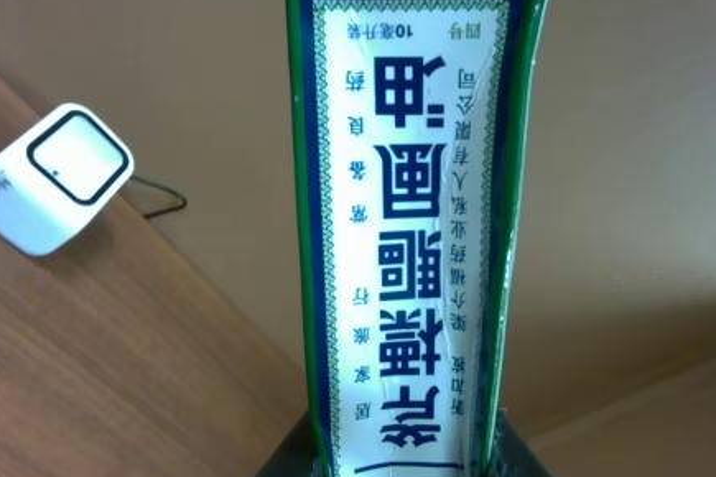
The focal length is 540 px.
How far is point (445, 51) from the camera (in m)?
0.06
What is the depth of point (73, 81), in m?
0.58
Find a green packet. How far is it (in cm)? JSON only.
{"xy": [415, 30], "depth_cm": 6.0}
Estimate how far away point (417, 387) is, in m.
0.07
